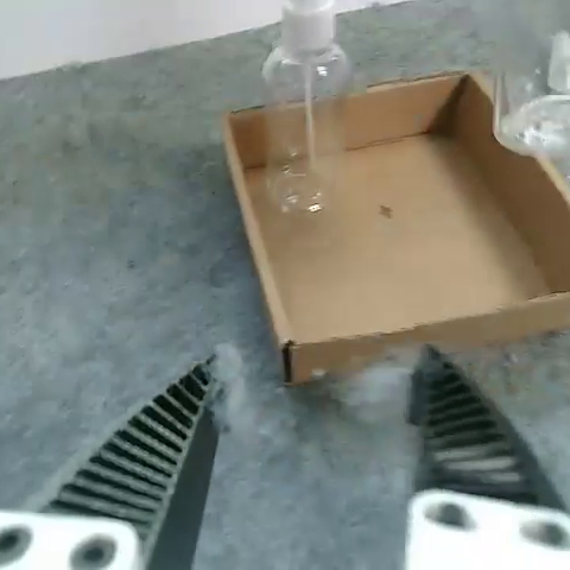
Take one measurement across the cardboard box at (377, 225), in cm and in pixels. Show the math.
True span ≈ 15.3 cm
Endpoints: (251, 250), (568, 188)
Apparent span = √((568 - 251)² + (250 - 188)²) = 323 px
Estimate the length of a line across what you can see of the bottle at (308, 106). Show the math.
True span ≈ 3.5 cm
Endpoints: (268, 106), (342, 106)
Apparent span = 342 - 268 = 74 px
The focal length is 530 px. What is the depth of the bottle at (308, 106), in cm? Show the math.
Depth = focal length × true span / apparent span = 530 × 3.5 / 74 = 25.1 cm
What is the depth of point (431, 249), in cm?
28.9
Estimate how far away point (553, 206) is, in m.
0.260
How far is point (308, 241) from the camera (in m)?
0.299
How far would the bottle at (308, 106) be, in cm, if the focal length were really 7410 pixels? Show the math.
Depth = focal length × true span / apparent span = 7410 × 3.5 / 74 = 350.5 cm
